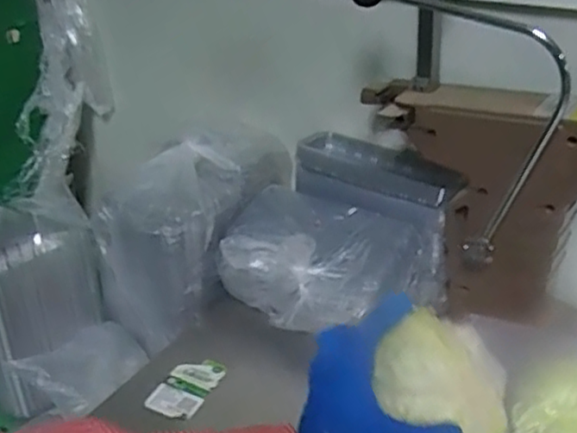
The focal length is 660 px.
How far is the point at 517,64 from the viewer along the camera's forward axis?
80.9 centimetres

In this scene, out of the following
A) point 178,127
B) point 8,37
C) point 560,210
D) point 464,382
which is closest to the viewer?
point 464,382

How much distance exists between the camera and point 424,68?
0.76 m

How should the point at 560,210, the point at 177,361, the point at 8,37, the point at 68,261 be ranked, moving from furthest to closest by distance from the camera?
1. the point at 8,37
2. the point at 68,261
3. the point at 177,361
4. the point at 560,210

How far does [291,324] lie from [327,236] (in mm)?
118

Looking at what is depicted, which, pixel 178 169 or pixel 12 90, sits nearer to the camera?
pixel 178 169

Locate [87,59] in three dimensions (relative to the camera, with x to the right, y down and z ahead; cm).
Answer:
(-33.0, -25.7, 106.9)

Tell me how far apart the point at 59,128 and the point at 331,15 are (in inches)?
19.95

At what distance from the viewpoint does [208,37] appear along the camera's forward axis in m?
1.01

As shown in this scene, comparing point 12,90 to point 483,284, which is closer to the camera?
point 483,284

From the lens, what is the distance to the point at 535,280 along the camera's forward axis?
0.78 metres

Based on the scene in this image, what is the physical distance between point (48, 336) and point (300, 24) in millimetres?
587

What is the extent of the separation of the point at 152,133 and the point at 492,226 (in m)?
0.67

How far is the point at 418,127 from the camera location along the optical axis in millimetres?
748

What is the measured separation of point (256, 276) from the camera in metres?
0.83

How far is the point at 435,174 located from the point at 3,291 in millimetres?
609

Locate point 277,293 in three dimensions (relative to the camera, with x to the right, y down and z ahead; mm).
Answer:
(-14, 97, 827)

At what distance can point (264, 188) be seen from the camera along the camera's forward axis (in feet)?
3.07

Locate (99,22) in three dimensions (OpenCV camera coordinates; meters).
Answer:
(-0.291, -0.298, 1.001)

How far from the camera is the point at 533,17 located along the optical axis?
0.74 m

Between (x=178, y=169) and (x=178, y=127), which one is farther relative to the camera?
(x=178, y=127)

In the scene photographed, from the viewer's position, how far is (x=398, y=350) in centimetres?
47.7

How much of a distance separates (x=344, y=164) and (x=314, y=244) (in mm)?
181
